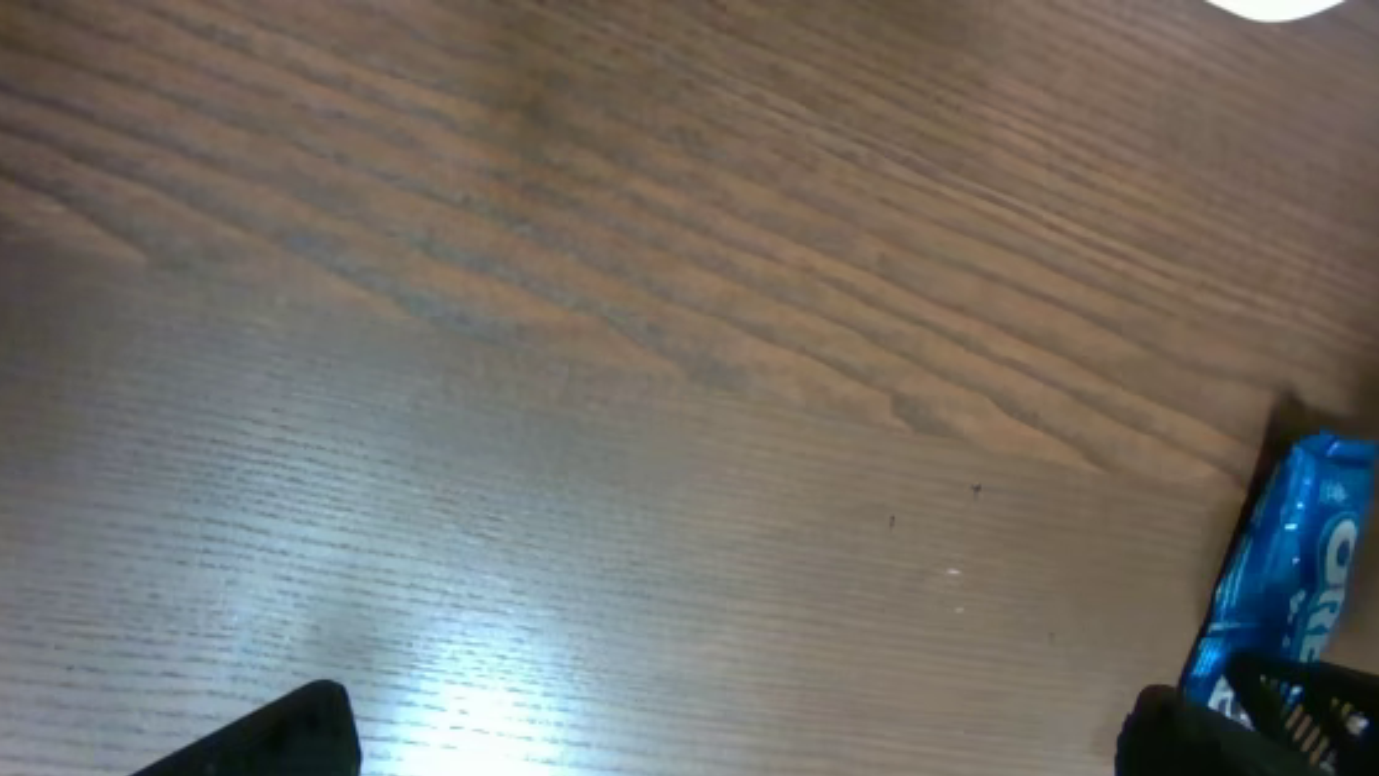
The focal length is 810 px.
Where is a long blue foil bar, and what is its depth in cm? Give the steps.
Pixel: (1278, 601)
Edges: (1233, 552), (1345, 597)
Apparent span = √((1345 - 1233)² + (597 - 552)²) = 121 px
True span ≈ 5.6 cm
Depth = focal length · true span / apparent span = 810 · 5.6 / 121 = 37.5 cm
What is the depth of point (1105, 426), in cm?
33.2
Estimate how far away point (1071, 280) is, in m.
0.31
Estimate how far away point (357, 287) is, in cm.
24.5
